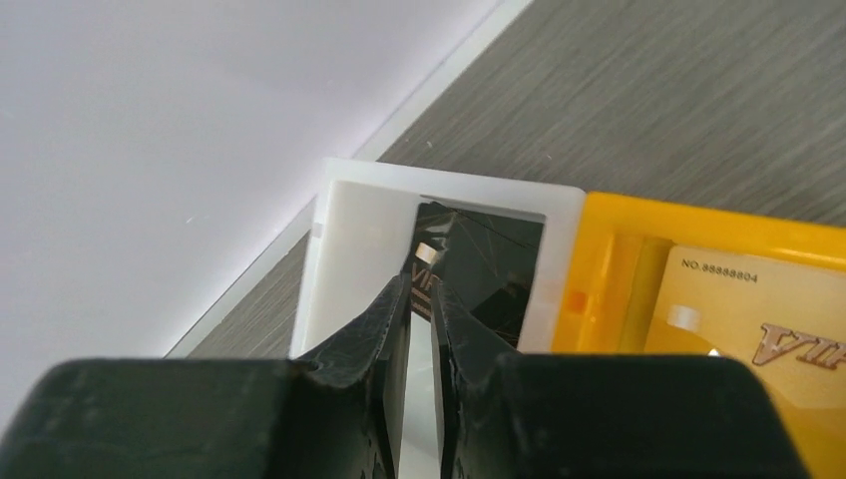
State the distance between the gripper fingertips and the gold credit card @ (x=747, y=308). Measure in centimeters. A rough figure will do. Roughly 12cm
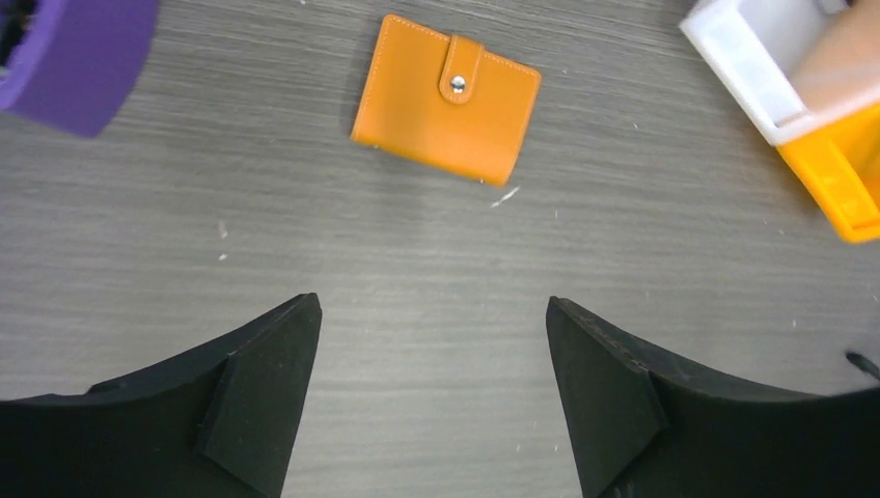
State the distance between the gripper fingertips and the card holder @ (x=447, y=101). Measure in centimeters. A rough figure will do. Roughly 17cm
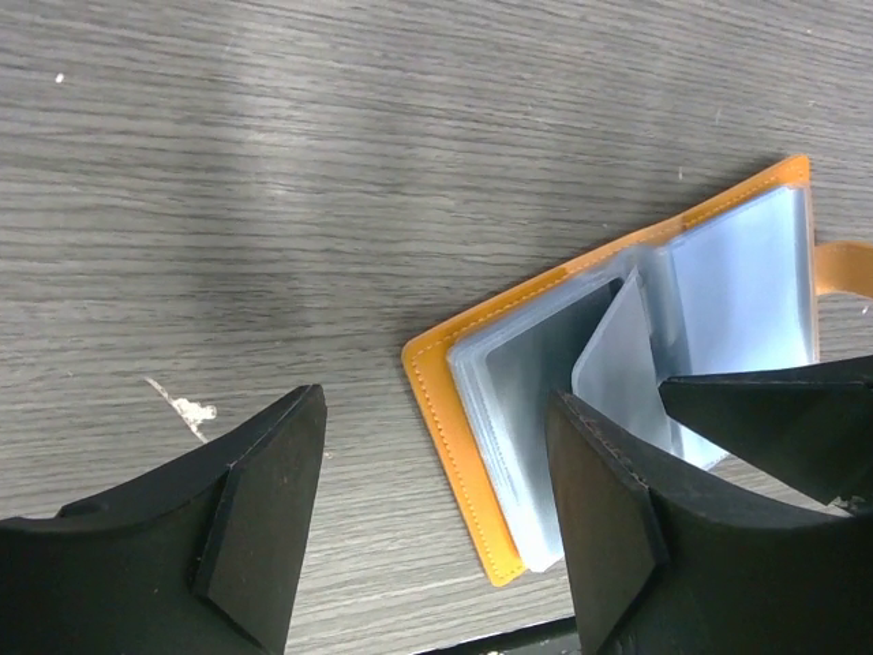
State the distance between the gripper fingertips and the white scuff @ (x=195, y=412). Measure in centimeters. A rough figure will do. Roughly 6cm
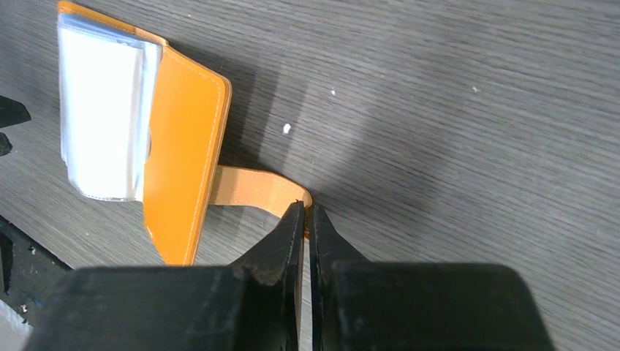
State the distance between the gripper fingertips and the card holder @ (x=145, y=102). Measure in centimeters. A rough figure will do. Roughly 11cm
